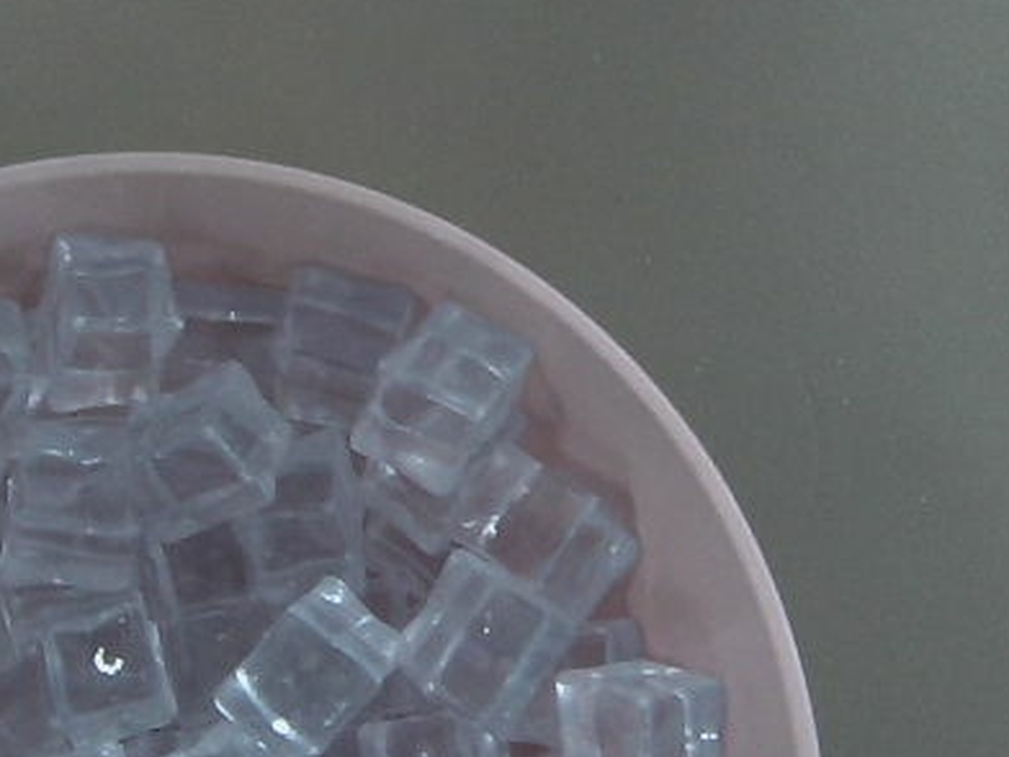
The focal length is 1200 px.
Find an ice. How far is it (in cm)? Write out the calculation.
Pixel: (639, 719)
Edge pixels: (565, 755), (722, 748)
Size in pixels = sqrt((722 - 565)**2 + (755 - 748)**2) = 157 px
True size ~ 2.6 cm
Depth = focal length * true size / size in pixels = 1200 * 2.6 / 157 = 19.9 cm
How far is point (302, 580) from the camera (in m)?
0.215
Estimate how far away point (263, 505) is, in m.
0.208
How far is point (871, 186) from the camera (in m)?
0.312
